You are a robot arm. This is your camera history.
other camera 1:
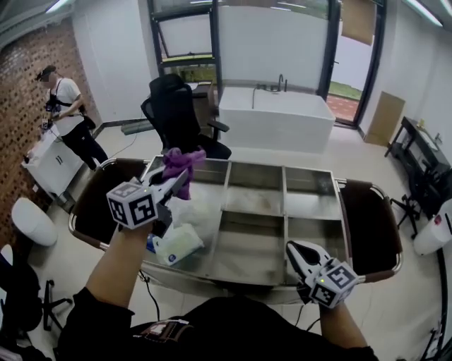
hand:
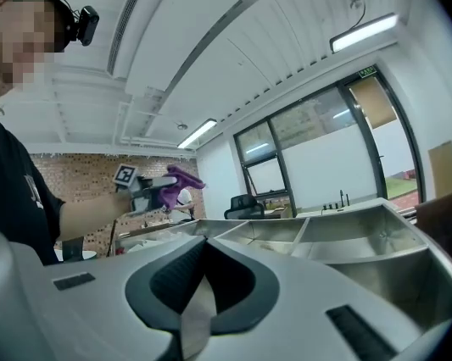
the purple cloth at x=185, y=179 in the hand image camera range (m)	0.38
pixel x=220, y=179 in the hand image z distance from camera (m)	3.38
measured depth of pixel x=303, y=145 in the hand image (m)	2.34
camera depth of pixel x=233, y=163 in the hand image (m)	2.99
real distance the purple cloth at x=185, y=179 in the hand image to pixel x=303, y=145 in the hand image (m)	2.67
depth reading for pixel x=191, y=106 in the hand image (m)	2.21
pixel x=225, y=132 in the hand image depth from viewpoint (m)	3.06
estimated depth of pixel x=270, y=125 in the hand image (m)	2.67
